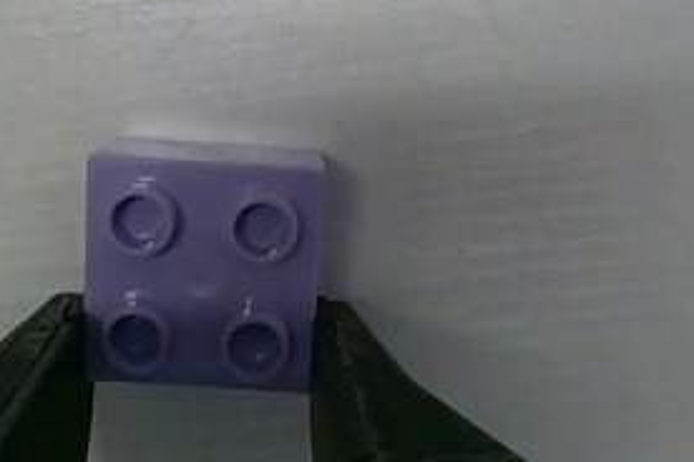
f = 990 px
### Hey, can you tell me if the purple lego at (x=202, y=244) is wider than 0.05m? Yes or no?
no

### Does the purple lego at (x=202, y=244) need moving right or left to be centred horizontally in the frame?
right

